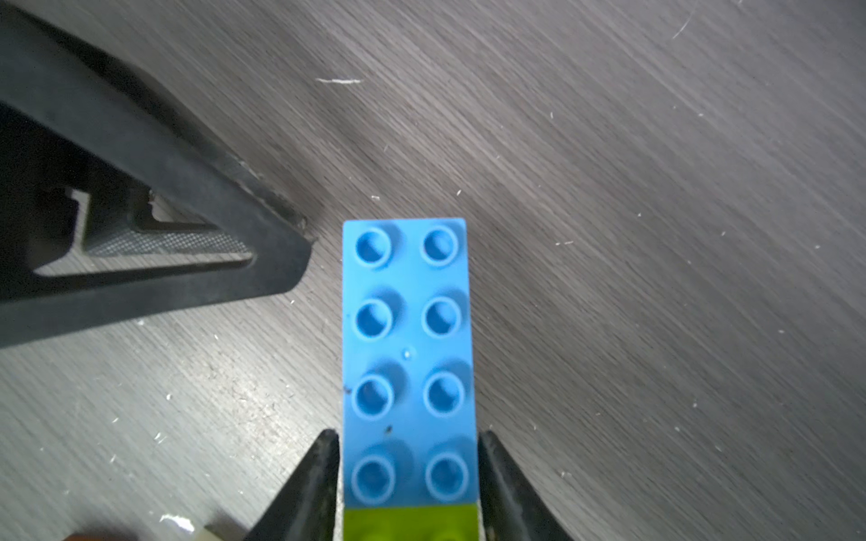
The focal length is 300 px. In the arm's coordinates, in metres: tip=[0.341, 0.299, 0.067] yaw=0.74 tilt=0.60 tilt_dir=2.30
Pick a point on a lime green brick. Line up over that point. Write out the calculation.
Lime green brick: at (440, 523)
Going straight down, the gripper lands at: (438, 447)
Offset right in the image ≈ 0.000 m
Offset up in the image ≈ -0.008 m
Image right, in the arm's axes = (cos(yaw), sin(yaw)) = (cos(0.74), sin(0.74)) = (0.738, 0.674)
Image up, in the arm's axes = (-sin(yaw), cos(yaw)) = (-0.674, 0.738)
Move = offset right * image right + offset up * image up = 0.000 * (0.738, 0.674) + (-0.008) * (-0.674, 0.738) = (0.005, -0.006) m
New position = tip + move = (0.341, 0.299) + (0.005, -0.006) = (0.346, 0.293) m
Distance to move = sqrt(0.005^2 + (-0.006)^2) = 0.008 m
Lined up before the move (within 0.02 m)? 0.008 < 0.02, so yes
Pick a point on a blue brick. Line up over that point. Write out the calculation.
Blue brick: at (410, 455)
Going straight down, the gripper lands at: (438, 447)
Offset right in the image ≈ -0.008 m
Offset up in the image ≈ 0.006 m (measured in the arm's xy plane; from this camera angle, the point appears below the landing spot)
Image right, in the arm's axes = (cos(yaw), sin(yaw)) = (cos(0.74), sin(0.74)) = (0.738, 0.674)
Image up, in the arm's axes = (-sin(yaw), cos(yaw)) = (-0.674, 0.738)
Move = offset right * image right + offset up * image up = -0.008 * (0.738, 0.674) + 0.006 * (-0.674, 0.738) = (-0.010, -0.001) m
New position = tip + move = (0.341, 0.299) + (-0.010, -0.001) = (0.331, 0.298) m
Distance to move = sqrt((-0.010)^2 + (-0.001)^2) = 0.010 m
Lined up before the move (within 0.02 m)? 0.010 < 0.02, so yes
